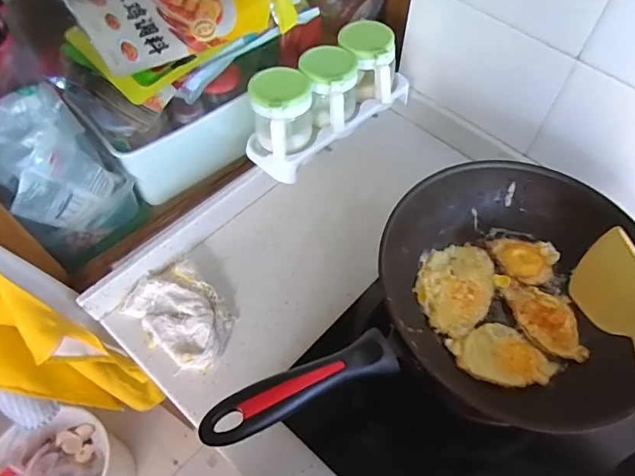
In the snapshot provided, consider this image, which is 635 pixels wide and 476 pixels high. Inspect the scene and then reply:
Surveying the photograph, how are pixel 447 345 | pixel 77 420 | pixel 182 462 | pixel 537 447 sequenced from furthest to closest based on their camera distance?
pixel 182 462
pixel 77 420
pixel 537 447
pixel 447 345

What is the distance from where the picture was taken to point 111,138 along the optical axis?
1.978 ft

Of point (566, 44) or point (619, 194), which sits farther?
point (619, 194)

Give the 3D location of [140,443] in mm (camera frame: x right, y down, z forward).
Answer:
(-469, 549, 1214)

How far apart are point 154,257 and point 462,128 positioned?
0.526 metres

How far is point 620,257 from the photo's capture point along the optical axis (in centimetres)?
42.8

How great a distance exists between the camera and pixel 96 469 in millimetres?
1016

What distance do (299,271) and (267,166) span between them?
6.09 inches

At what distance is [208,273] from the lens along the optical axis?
624 mm

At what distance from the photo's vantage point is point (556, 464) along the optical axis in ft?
2.730

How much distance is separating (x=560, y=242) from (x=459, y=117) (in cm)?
30.2

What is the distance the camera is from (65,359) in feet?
2.111

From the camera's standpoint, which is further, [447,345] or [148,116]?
[148,116]

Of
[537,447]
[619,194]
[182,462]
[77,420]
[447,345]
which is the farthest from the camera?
[182,462]

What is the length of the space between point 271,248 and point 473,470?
43.9cm

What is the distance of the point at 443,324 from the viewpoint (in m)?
0.500

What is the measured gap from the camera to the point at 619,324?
42.4 cm

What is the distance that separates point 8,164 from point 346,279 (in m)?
0.402

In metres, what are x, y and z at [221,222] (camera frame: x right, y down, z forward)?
(-0.139, -0.021, 0.676)

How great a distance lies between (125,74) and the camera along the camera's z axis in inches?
20.85

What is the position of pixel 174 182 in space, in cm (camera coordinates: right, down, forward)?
(-20.9, -8.0, 69.0)

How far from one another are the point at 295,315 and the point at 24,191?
0.335 m
